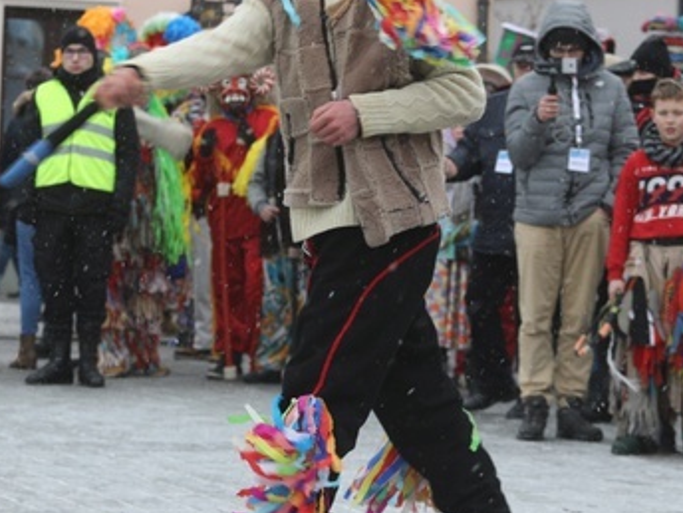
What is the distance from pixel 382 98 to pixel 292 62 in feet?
0.98

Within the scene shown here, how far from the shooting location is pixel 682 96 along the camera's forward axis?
1145 cm

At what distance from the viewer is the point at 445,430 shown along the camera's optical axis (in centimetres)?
700

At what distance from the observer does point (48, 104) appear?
14138mm

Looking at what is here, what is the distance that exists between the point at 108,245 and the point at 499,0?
84.8 feet

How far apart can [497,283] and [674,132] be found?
6.88ft

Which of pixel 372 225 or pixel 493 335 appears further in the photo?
pixel 493 335

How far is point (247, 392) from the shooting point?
14545mm

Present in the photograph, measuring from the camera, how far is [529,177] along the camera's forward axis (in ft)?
40.2

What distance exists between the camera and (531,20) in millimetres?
38006

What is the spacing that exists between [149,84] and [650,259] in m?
5.02

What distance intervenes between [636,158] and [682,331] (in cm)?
81

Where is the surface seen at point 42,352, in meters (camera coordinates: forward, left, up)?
(15.14, 1.74, -0.56)

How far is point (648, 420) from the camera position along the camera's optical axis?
11.4 meters

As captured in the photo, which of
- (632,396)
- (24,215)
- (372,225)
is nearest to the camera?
(372,225)

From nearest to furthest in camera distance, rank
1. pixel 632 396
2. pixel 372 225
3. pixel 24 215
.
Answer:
pixel 372 225
pixel 632 396
pixel 24 215

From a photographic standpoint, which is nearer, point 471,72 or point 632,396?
point 471,72

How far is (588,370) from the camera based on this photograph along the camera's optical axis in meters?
12.2

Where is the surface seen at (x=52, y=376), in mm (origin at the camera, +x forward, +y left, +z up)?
(14356, 1592, -663)

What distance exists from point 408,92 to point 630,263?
4731 millimetres

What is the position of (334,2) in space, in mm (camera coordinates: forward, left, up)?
(6885, 18, 669)

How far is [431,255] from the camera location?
6950 mm

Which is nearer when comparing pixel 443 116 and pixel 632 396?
pixel 443 116
